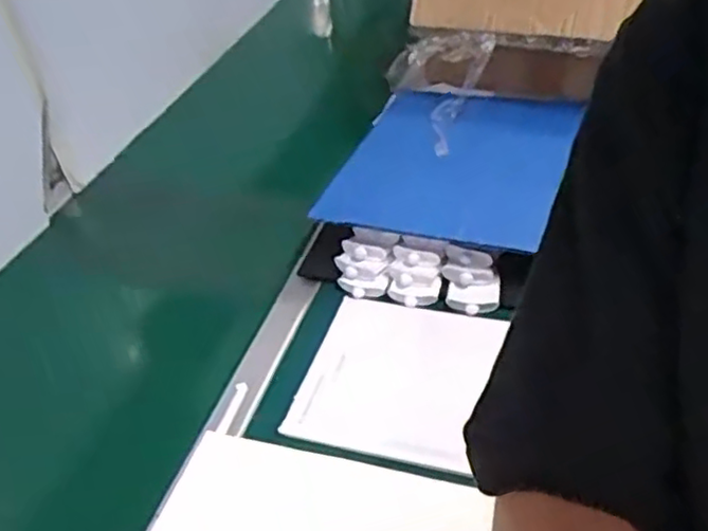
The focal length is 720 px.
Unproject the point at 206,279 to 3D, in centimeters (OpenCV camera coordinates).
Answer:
(-23.8, 2.3, 116.2)

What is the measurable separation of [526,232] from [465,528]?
67.6cm

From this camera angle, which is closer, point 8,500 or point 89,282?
point 89,282

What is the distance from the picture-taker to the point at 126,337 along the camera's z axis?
1163 mm

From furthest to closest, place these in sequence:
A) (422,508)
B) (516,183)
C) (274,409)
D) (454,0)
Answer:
(516,183) > (454,0) > (274,409) > (422,508)

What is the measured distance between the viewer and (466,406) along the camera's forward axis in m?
0.706

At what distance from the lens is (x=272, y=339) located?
0.802 meters

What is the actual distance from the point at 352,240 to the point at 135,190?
1.401ft

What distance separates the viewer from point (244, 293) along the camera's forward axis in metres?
1.201

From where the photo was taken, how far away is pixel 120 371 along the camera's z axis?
1.189m

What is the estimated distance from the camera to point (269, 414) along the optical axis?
2.356ft

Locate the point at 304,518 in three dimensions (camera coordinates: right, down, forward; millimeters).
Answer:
(-44, 223, 631)

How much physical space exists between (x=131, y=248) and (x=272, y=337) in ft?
1.316

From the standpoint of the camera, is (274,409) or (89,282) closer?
(274,409)

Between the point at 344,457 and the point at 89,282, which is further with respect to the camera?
the point at 89,282

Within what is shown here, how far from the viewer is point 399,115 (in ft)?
3.357

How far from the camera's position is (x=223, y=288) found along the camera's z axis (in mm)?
1180

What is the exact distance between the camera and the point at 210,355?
4.119 feet

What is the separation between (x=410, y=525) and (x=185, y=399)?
743mm

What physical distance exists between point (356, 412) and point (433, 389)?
81 mm

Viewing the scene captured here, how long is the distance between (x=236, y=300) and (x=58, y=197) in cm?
32.0

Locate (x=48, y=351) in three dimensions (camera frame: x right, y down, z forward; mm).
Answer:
(-466, 132, 1096)

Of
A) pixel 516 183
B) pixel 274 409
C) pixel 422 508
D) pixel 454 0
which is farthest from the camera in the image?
pixel 516 183
